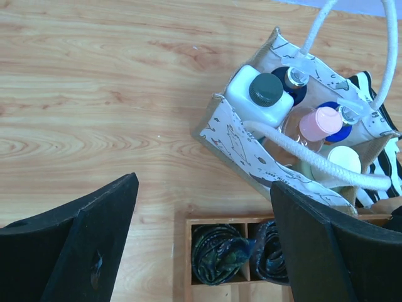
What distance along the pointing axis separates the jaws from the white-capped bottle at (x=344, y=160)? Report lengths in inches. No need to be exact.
I'd say 4 inches.
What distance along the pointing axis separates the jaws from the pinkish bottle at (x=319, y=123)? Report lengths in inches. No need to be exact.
I'd say 4 inches.
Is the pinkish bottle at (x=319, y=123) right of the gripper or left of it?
The pinkish bottle at (x=319, y=123)? right.
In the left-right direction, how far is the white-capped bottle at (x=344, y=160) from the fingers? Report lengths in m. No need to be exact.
Looks like 0.16 meters to the right.
